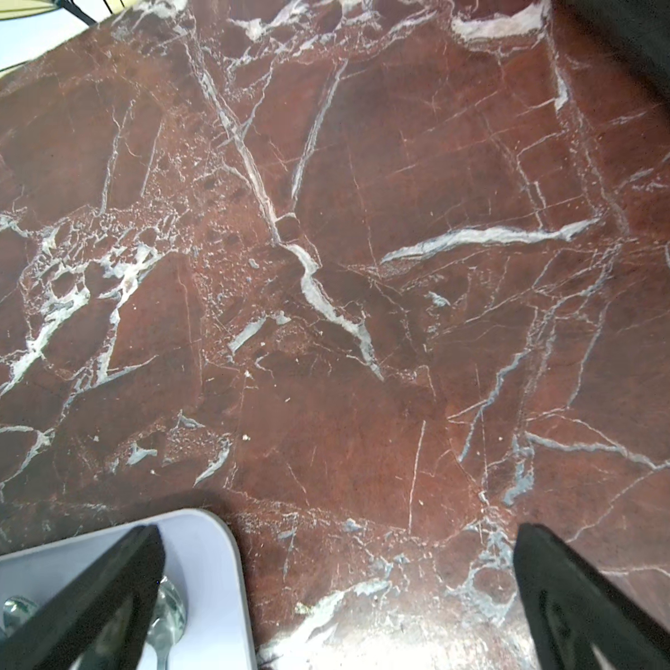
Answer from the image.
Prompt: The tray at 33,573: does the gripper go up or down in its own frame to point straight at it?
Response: down

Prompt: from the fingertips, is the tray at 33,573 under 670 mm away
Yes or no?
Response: yes

